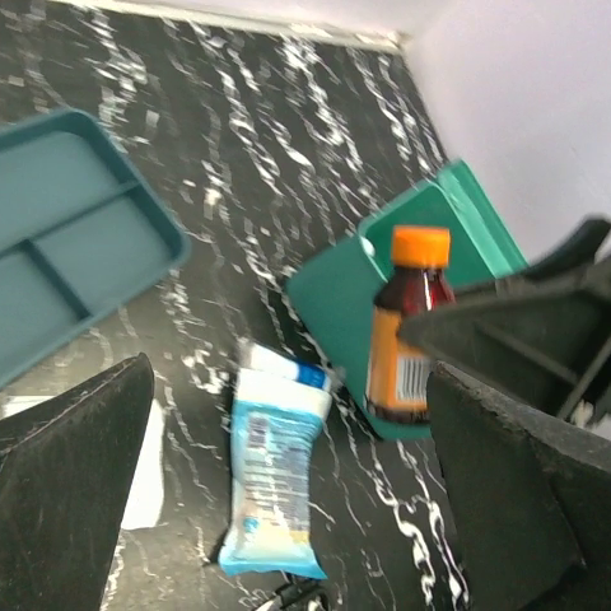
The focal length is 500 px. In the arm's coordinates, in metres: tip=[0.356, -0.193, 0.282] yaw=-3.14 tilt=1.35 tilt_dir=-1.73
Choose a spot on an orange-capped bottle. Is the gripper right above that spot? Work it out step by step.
Orange-capped bottle: pixel (416, 289)
Going straight down, the gripper lands at: (64, 460)
Error right in the picture ≈ 0.092 m
Error up in the picture ≈ 0.064 m
Picture right, in the arm's axes = (cos(yaw), sin(yaw)) = (cos(-3.14), sin(-3.14)) = (-1.000, -0.002)
Picture up, in the arm's axes = (-sin(yaw), cos(yaw)) = (0.002, -1.000)
Move = error right × picture right + error up × picture up = 0.092 × (-1.000, -0.002) + 0.064 × (0.002, -1.000) = (-0.092, -0.064) m
Target = tip + move = (0.356, -0.193) + (-0.092, -0.064) = (0.264, -0.257) m
Distance to move = √((-0.092)² + (-0.064)²) = 0.112 m
Lined up (within 0.02 m)? 0.112 ≥ 0.02, so no
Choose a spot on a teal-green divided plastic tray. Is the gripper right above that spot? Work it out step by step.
Teal-green divided plastic tray: pixel (331, 293)
Going straight down, the gripper lands at: (64, 460)
Error right in the picture ≈ 0.187 m
Error up in the picture ≈ 0.157 m
Picture right, in the arm's axes = (cos(yaw), sin(yaw)) = (cos(-3.14), sin(-3.14)) = (-1.000, -0.002)
Picture up, in the arm's axes = (-sin(yaw), cos(yaw)) = (0.002, -1.000)
Move = error right × picture right + error up × picture up = 0.187 × (-1.000, -0.002) + 0.157 × (0.002, -1.000) = (-0.187, -0.157) m
Target = tip + move = (0.356, -0.193) + (-0.187, -0.157) = (0.169, -0.350) m
Distance to move = √((-0.187)² + (-0.157)²) = 0.244 m
Lined up (within 0.02 m)? 0.244 ≥ 0.02, so no
